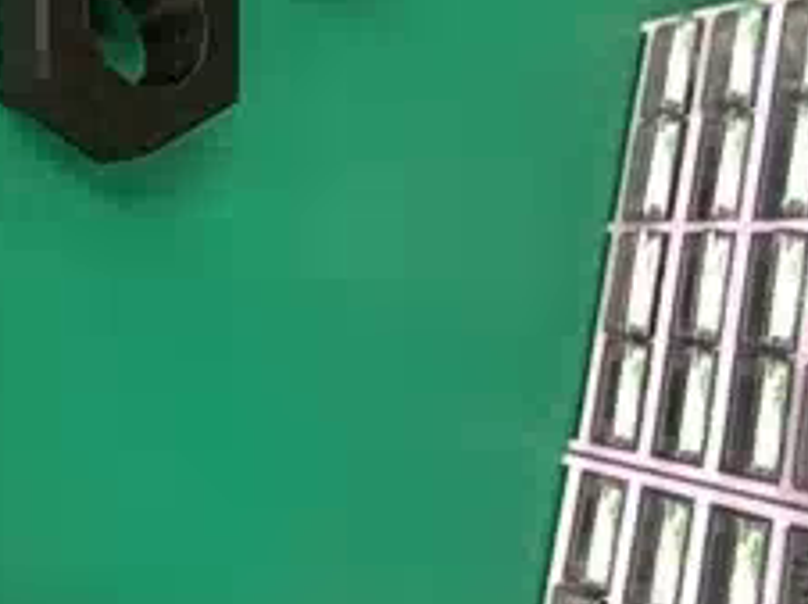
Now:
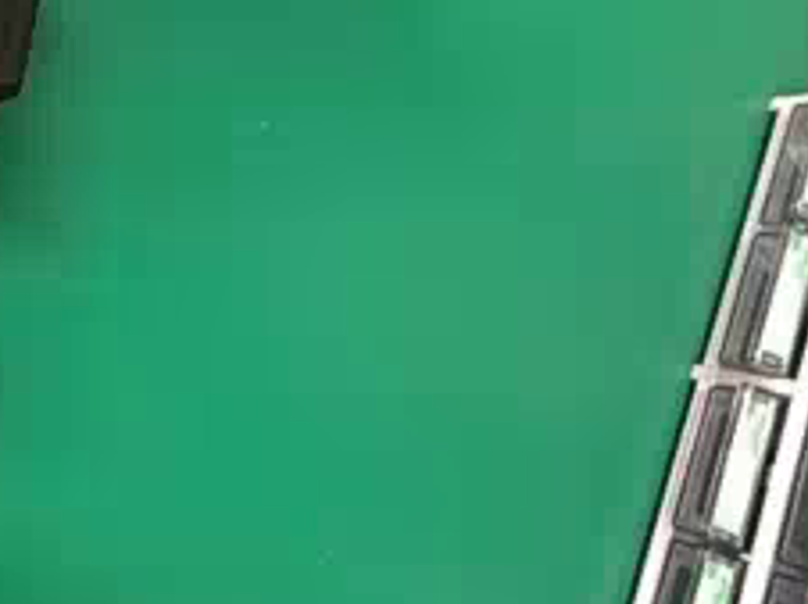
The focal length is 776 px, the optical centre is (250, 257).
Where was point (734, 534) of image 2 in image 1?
[642, 327]
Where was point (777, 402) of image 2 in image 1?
[661, 237]
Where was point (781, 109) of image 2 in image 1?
[648, 30]
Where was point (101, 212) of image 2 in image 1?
[234, 184]
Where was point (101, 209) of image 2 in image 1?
[234, 182]
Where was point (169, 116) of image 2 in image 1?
[260, 122]
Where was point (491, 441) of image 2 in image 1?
[474, 290]
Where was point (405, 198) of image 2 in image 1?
[397, 144]
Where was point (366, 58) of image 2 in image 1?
[361, 63]
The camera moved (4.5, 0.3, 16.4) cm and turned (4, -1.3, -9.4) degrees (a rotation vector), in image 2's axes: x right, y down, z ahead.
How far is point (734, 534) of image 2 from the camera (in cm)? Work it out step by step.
In image 1: (642, 327)
Lens distortion: small
Without the rotation = (642, 327) rotated by (-4, 1.3, 9.4) degrees = (647, 449)
Parallax in x = 647 - 734 = -87 px
Pixels from centre = 647 - 250 = 397 px
Depth = (focal length * move right - pixels from centre * move ahead) / parallax = (776 * 4.5 - 397 * 16.4) / (-87) = (3492 - 6510.8) / (-87) = -3018.8 / (-87) = 34.7 cm
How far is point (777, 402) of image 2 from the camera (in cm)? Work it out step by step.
In image 1: (661, 237)
Lens distortion: small
Without the rotation = (661, 237) rotated by (-4, 1.3, 9.4) degrees = (679, 361)
Parallax in x = 679 - 777 = -98 px
Pixels from centre = 679 - 250 = 429 px
Depth = (focal length * move right - pixels from centre * move ahead) / parallax = (776 * 4.5 - 429 * 16.4) / (-98) = (3492 - 7035.6) / (-98) = -3543.6 / (-98) = 36.2 cm
